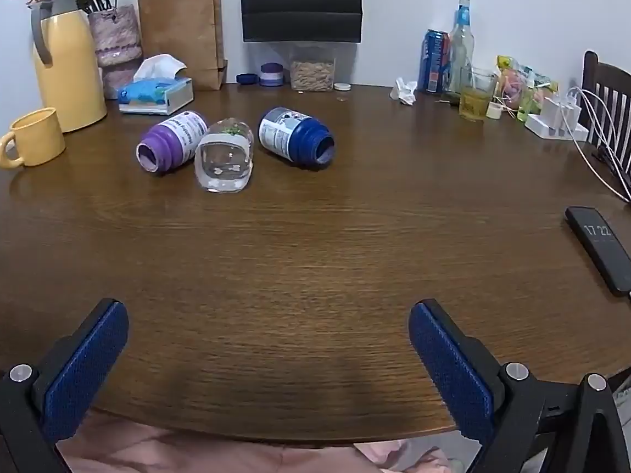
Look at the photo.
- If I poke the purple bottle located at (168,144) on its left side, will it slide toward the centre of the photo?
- Yes.
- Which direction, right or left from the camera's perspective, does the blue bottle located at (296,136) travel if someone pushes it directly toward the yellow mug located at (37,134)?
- Left.
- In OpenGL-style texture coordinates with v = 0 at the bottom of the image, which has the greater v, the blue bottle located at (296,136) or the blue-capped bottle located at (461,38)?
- The blue-capped bottle.
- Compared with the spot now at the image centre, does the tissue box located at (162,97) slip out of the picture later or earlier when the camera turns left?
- Later.
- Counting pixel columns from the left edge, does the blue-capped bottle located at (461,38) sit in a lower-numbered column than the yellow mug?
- No.
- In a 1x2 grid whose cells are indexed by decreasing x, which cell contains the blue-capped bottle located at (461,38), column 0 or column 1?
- Column 0.
